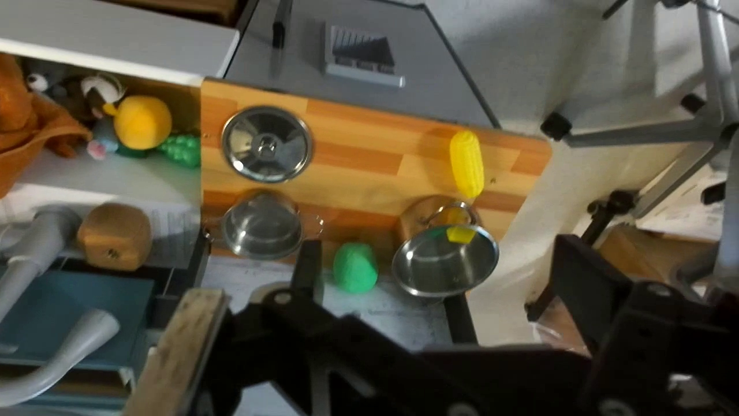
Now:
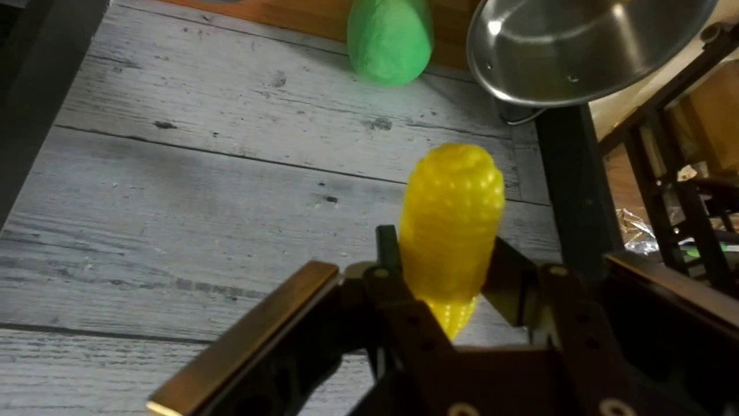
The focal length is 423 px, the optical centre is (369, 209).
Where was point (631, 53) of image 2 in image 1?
[468, 273]
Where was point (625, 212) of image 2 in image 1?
[571, 348]
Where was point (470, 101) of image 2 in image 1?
[403, 295]
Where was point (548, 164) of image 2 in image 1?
[449, 328]
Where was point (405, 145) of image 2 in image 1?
hidden
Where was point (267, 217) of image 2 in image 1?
hidden
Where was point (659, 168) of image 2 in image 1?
hidden
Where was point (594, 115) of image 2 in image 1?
[525, 270]
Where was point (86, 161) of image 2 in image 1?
hidden
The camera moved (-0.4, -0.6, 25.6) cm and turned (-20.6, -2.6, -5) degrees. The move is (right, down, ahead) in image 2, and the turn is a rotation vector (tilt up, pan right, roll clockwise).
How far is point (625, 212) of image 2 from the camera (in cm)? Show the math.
Match in image 1: (571, 348)
Lens distortion: small
Corrected for the turn = (571, 348) rotated by (20.6, 2.6, 5) degrees = (577, 210)
Disparity in x = 577 - 625 = -48 px
Pixels from centre = 577 - 369 = 208 px
Depth = (focal length × move right - pixels from centre × move ahead) / disparity = (423 × (-0.4) - 208 × 25.6) / (-48) = (-169.2 - 5324.8) / (-48) = -5494 / (-48) = 114.5 cm
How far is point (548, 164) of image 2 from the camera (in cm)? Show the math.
Match in image 1: (449, 328)
Lens distortion: small
Corrected for the turn = (449, 328) rotated by (20.6, 2.6, 5) degrees = (462, 180)
Disparity in x = 462 - 548 = -86 px
Pixels from centre = 462 - 369 = 93 px
Depth = (focal length × move right - pixels from centre × move ahead) / disparity = (423 × (-0.4) - 93 × 25.6) / (-86) = (-169.2 - 2380.8) / (-86) = -2550 / (-86) = 29.7 cm
